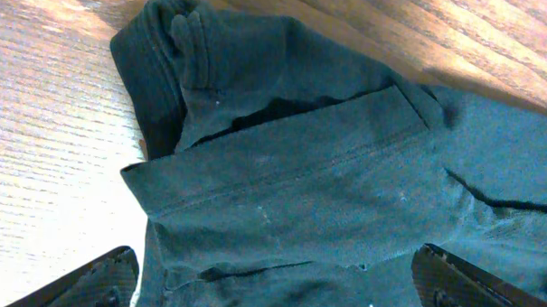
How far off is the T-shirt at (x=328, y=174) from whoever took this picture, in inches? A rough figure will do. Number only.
6
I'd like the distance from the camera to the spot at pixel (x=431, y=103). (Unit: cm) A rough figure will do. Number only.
14
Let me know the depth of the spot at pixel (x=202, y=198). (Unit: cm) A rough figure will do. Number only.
13
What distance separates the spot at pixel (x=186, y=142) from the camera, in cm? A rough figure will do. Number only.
12
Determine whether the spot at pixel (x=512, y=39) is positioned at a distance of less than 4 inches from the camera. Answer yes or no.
no
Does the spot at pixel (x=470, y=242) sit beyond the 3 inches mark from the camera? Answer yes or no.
yes
